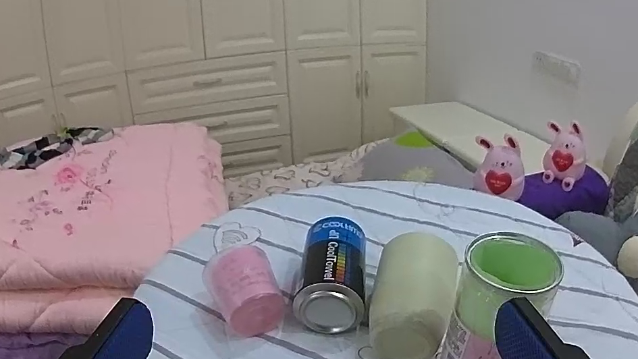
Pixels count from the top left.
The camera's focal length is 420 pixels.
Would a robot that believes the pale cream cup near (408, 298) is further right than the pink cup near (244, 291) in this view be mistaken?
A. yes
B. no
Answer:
B.
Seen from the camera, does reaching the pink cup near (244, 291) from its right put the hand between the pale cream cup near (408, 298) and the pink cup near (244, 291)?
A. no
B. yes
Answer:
B.
